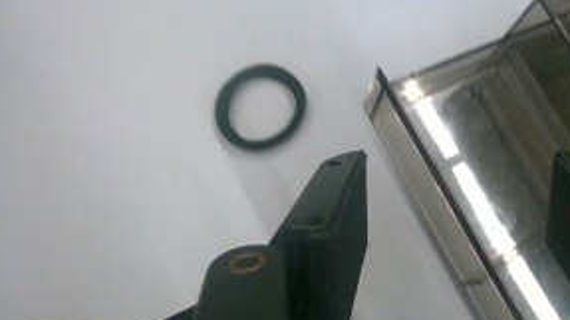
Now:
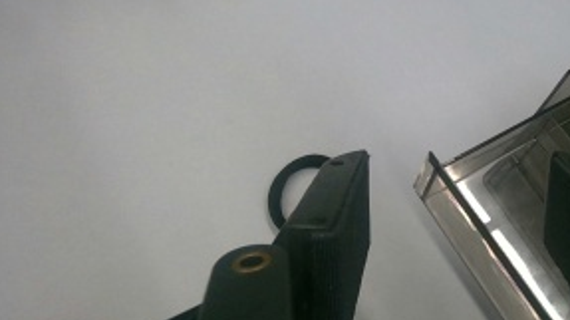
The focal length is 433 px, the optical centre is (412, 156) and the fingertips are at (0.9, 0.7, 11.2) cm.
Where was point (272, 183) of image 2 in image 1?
[220, 90]
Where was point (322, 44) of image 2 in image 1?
out of view
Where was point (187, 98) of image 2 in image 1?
out of view
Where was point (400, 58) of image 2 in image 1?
out of view
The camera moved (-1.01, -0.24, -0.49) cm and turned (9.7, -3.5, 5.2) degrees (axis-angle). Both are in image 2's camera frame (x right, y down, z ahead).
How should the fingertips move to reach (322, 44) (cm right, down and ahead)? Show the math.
In image 1: out of view, so can't triangulate
Estimated depth ≈ 29.1 cm
Right of the camera = (x - centre x) × depth / focal length = (322 - 412) × 29.1 / 433 = -6.0 cm
Down from the camera = (y - centre y) × depth / focal length = (44 - 156) × 29.1 / 433 = -7.5 cm
Offset = (right, down, depth) - fingertips = (-6.0, -7.5, 29.1) - (0.9, 0.7, 11.2) = (-6.9, -8.2, 17.9) cm
Between the fingers? no
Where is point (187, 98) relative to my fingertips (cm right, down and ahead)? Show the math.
In image 1: out of view, so can't triangulate
Estimated depth ≈ 24.5 cm
Right of the camera = (x - centre x) × depth / focal length = (187 - 412) × 24.5 / 433 = -12.7 cm
Down from the camera = (y - centre y) × depth / focal length = (98 - 156) × 24.5 / 433 = -3.3 cm
Offset = (right, down, depth) - fingertips = (-12.7, -3.3, 24.5) - (0.9, 0.7, 11.2) = (-13.6, -4.0, 13.3) cm
Between the fingers? no
